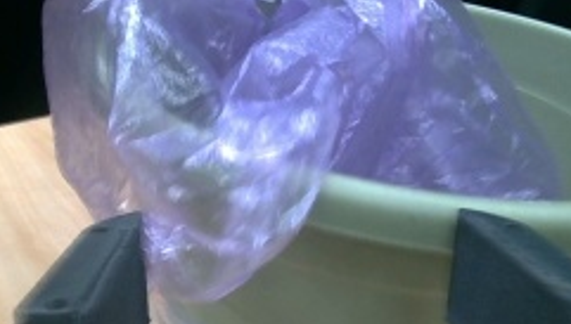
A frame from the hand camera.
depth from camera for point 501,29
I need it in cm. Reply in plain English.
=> Point 501,29 appears at a camera distance of 25.8 cm.
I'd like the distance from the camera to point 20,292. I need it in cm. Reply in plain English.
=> From the viewpoint of this photo, point 20,292 is 32.6 cm away.
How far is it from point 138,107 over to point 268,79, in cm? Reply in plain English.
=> The distance separating point 138,107 and point 268,79 is roughly 2.8 cm.
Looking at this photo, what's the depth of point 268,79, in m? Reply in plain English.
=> The camera is separated from point 268,79 by 0.109 m.
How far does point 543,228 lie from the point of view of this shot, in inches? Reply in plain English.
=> In camera coordinates, point 543,228 has a depth of 3.9 in.
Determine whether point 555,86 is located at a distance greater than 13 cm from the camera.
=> Yes.
